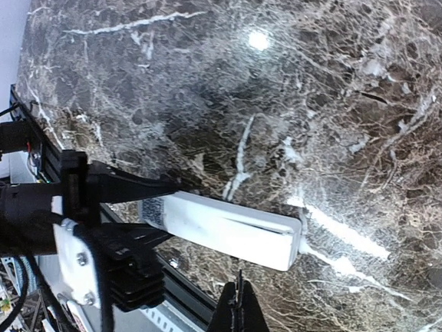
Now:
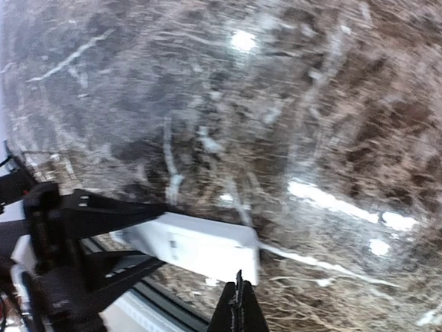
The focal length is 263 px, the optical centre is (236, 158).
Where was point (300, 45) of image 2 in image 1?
[396, 98]
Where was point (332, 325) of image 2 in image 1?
[347, 327]
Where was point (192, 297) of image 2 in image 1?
[212, 287]
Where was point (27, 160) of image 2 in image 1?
[38, 111]
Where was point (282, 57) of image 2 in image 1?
[379, 102]
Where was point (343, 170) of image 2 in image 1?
[399, 202]
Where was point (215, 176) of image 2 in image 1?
[286, 183]
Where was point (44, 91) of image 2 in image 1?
[87, 47]
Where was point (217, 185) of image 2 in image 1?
[286, 191]
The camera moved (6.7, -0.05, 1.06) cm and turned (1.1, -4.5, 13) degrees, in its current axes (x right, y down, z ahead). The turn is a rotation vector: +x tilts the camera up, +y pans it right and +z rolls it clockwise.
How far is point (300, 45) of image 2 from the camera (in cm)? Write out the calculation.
Same point in image 1: (396, 98)
Lens distortion: too large to triangulate
Estimated depth ≈ 12.1 cm
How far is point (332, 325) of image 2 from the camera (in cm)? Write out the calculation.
Same point in image 1: (347, 327)
Lens distortion: too large to triangulate
Estimated depth ≈ 15.2 cm
